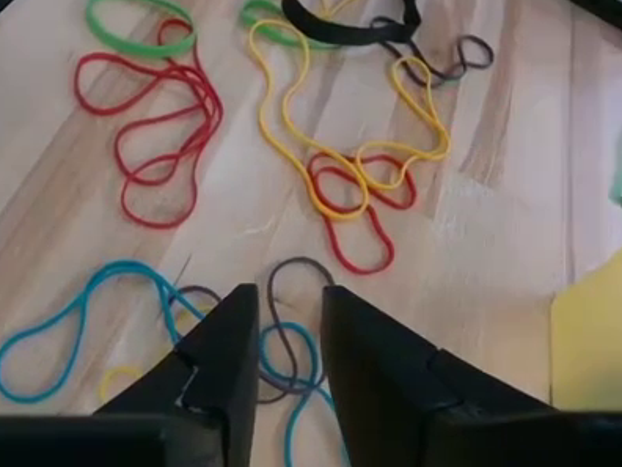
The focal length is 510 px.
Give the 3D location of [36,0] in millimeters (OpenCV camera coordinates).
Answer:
(-155, -132, 271)

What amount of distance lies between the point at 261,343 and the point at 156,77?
15.9 centimetres

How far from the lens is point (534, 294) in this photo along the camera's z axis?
325 millimetres

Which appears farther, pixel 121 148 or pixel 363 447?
pixel 121 148

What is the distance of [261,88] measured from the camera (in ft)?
1.017

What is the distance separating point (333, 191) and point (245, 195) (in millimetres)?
54

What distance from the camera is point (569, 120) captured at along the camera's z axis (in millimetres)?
424

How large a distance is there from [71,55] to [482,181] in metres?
0.266

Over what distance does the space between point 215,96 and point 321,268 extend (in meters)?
0.117

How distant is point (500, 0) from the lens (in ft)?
1.534

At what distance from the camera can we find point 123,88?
269 mm

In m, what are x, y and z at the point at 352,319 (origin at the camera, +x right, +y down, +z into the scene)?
(0.007, 0.015, 0.090)

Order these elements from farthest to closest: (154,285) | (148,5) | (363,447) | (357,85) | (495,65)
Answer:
(495,65) > (357,85) > (148,5) > (154,285) > (363,447)

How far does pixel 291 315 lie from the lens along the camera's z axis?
0.253 meters

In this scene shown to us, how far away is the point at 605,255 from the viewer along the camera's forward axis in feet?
1.203

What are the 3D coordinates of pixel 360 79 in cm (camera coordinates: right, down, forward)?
(3.2, -10.4, 34.9)

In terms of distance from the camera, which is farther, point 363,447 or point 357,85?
point 357,85

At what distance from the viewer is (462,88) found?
389 mm

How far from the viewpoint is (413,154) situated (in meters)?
0.337

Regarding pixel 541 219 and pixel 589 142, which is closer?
pixel 541 219

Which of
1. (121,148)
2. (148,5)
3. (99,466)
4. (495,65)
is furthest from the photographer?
(495,65)

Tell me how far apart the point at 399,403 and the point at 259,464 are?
0.548 ft

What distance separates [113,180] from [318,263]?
0.112 m
